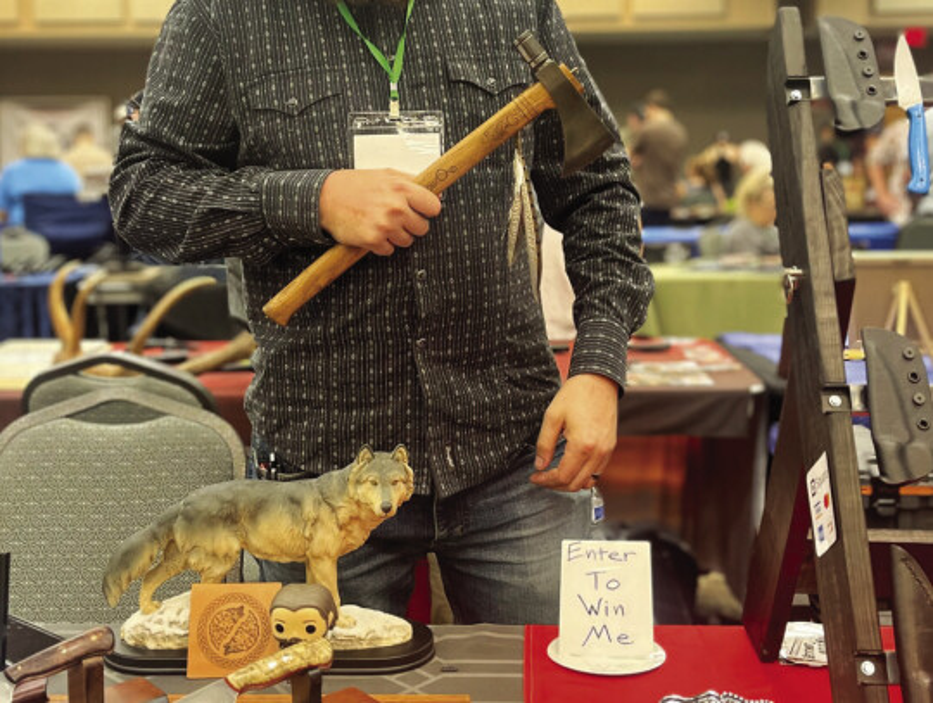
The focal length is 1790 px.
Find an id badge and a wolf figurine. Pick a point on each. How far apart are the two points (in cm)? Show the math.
Id badge: at (396, 140), depth ≈ 189.6 cm
Wolf figurine: at (263, 527), depth ≈ 173.8 cm
Offset across the image ≈ 41.2 cm
Depth offset = 189.6 - 173.8 = 15.8 cm
Distance = √(offset across the image² + depth offset²) = √(41.2² + 15.8²) = 44.1 cm
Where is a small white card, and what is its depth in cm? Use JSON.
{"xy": [605, 600], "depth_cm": 177.2}
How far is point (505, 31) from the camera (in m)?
1.969
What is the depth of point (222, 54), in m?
1.907
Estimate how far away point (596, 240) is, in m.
2.005
